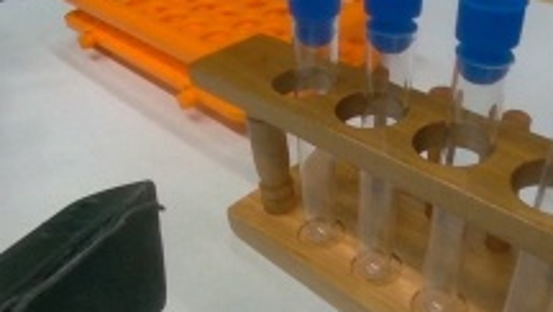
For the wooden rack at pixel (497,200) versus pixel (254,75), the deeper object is pixel (254,75).
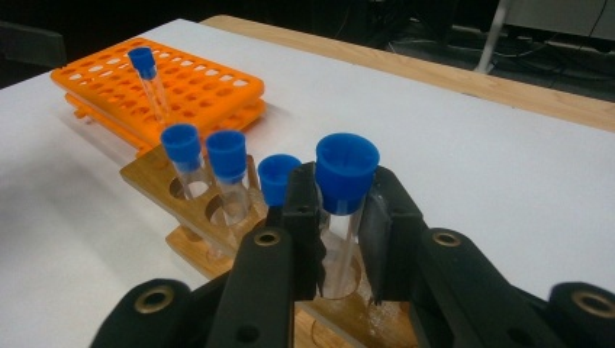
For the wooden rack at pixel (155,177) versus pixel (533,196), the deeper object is pixel (533,196).
